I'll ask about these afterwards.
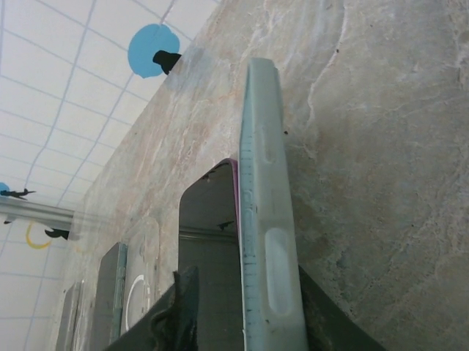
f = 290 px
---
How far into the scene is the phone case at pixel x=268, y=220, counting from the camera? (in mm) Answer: 81 millimeters.
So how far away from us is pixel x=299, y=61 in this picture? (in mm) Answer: 174 millimeters.
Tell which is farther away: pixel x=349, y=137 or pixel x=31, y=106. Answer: Pixel x=31, y=106.
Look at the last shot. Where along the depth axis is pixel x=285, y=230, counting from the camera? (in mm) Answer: 80 millimeters.
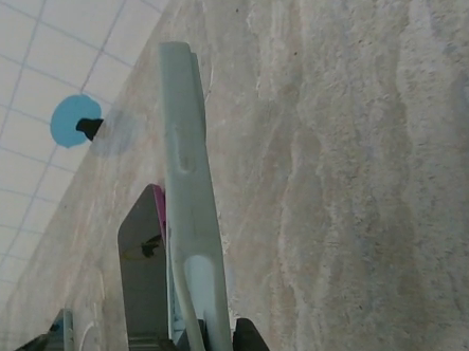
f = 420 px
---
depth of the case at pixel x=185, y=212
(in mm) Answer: 90 millimeters.
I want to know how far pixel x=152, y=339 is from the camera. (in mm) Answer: 270 millimeters.
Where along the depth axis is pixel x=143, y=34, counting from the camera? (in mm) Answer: 498 millimeters.
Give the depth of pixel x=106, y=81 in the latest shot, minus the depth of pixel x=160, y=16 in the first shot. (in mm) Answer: 181 millimeters.
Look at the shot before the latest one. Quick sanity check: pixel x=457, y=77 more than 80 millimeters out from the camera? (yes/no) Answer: Yes.
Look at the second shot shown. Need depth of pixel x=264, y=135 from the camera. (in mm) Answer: 247 millimeters.
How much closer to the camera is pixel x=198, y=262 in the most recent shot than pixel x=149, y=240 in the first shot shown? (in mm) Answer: 196 millimeters.
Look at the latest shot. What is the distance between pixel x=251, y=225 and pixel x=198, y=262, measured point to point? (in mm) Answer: 150 millimeters.
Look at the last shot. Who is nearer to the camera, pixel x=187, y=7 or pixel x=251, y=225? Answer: Pixel x=251, y=225.
